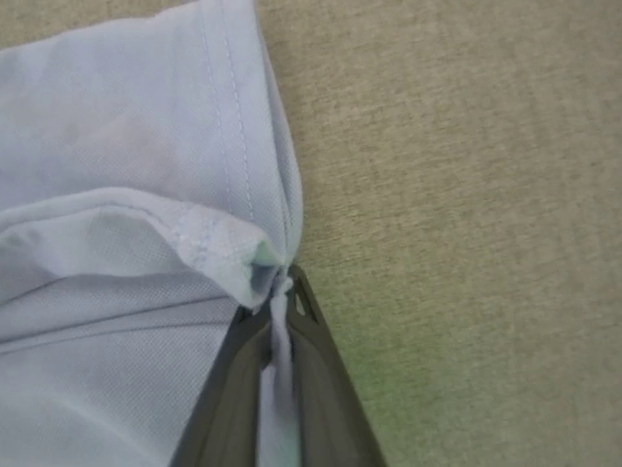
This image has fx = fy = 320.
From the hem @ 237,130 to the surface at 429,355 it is 0.10 m.
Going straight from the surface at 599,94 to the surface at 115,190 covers 0.17 m.
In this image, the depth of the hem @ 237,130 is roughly 0.10 m.
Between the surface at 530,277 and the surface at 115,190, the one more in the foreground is the surface at 115,190.
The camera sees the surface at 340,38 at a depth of 0.11 m.
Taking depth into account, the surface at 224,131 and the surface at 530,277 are 0.11 m apart.
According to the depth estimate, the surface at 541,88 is 0.12 m from the camera.
